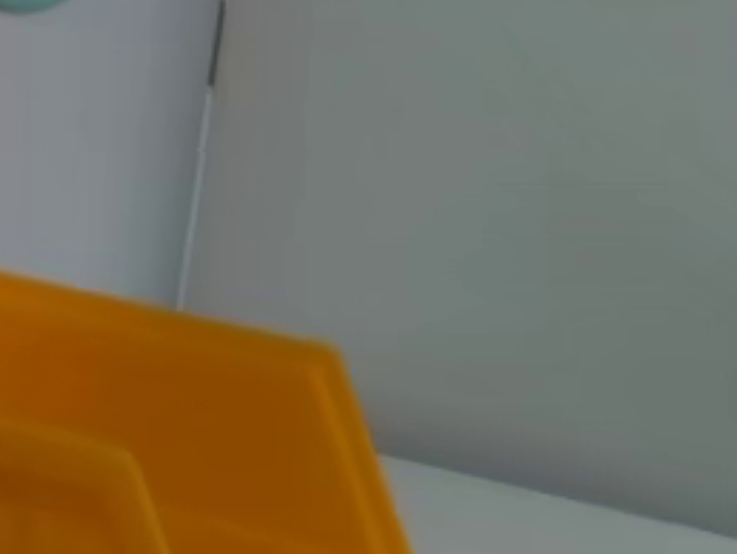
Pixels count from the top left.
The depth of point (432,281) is 86.4 centimetres.
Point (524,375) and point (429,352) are 4.9 centimetres apart.
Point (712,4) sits 80.8 centimetres from the camera.
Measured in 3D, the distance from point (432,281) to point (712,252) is 13.9 centimetres.
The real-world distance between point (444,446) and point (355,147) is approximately 15.7 centimetres.
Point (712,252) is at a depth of 82.1 centimetres.
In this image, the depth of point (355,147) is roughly 86.8 centimetres.
